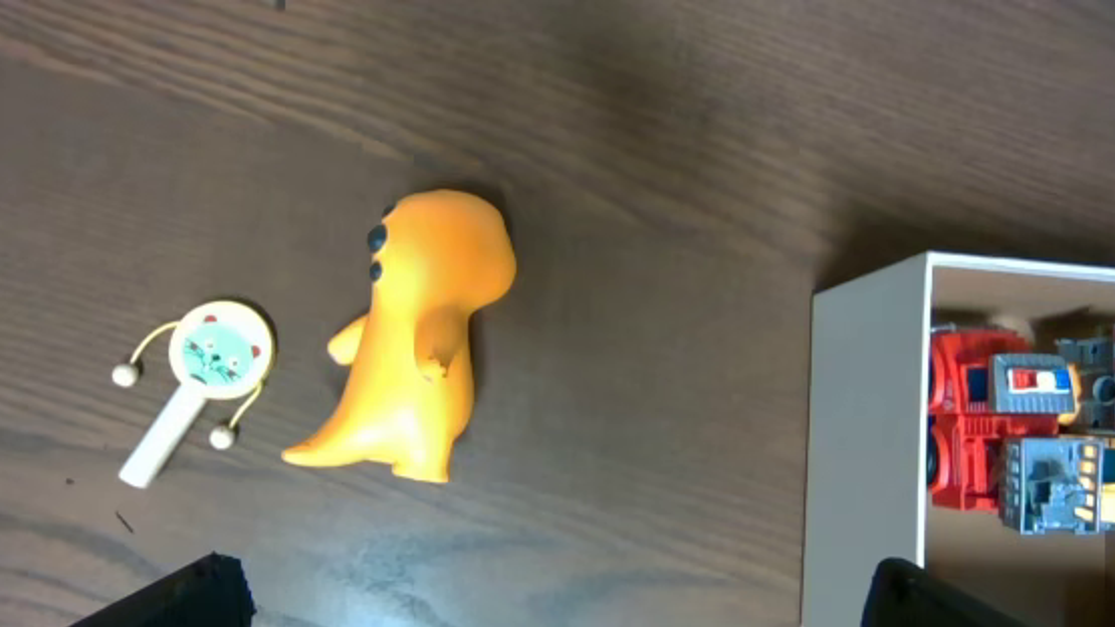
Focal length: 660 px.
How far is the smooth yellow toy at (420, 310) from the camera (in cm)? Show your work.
True span ≈ 13.0 cm
Opposite edges: (368, 458), (462, 193)
Apparent span = √((462 - 368)² + (458 - 193)²) = 281 px
Distance from the camera = focal length × true span / apparent span = 660 × 13.0 / 281 = 30.5 cm
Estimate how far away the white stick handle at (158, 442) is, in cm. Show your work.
True span ≈ 5.4 cm
Opposite edges: (130, 483), (194, 392)
Apparent span = √((194 - 130)² + (483 - 392)²) = 111 px
Distance from the camera = focal length × true span / apparent span = 660 × 5.4 / 111 = 32.1 cm
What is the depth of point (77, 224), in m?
0.34
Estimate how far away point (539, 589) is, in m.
0.35
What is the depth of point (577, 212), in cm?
36.3
